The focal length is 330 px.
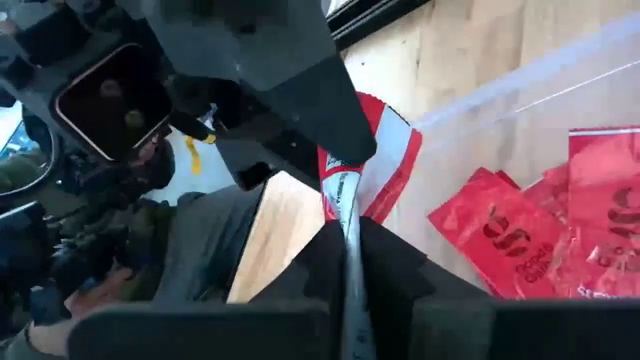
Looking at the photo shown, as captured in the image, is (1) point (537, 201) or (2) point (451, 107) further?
(2) point (451, 107)

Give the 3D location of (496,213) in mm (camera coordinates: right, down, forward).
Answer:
(101, 18, 185)

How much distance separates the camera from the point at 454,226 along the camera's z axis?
0.19m

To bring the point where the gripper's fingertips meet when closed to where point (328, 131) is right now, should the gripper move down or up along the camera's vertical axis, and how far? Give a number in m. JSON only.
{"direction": "up", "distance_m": 0.034}

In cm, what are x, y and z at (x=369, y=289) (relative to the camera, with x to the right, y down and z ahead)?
(1.3, 2.8, 8.3)

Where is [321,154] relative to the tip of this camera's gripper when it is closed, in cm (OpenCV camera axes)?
(-1.0, -2.8, 0.1)

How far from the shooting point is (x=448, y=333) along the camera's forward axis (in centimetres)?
4.5

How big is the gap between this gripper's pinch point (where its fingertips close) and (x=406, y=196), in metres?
0.16

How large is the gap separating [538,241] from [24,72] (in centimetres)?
23.7

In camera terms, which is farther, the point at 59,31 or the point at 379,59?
the point at 379,59

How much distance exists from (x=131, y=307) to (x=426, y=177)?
9.53 inches

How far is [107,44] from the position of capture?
0.13 meters

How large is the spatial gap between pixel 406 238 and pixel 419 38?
220mm

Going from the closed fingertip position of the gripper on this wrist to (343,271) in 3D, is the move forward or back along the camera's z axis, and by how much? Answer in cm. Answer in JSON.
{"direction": "back", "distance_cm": 2.9}

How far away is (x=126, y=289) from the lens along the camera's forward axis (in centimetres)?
68.7

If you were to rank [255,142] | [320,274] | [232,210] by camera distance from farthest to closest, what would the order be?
1. [232,210]
2. [255,142]
3. [320,274]

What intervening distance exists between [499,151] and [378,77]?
190mm

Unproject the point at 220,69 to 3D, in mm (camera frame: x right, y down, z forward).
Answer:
(-35, -39, 112)

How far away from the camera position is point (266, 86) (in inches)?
4.06

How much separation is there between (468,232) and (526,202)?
35 millimetres

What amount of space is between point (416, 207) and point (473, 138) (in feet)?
0.21

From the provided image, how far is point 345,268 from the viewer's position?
81mm

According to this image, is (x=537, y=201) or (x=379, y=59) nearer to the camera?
(x=537, y=201)

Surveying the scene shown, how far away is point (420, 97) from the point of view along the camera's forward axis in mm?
299

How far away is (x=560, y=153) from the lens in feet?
0.61

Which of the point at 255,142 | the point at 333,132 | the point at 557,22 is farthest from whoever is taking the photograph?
the point at 557,22

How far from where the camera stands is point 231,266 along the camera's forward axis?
0.74 m
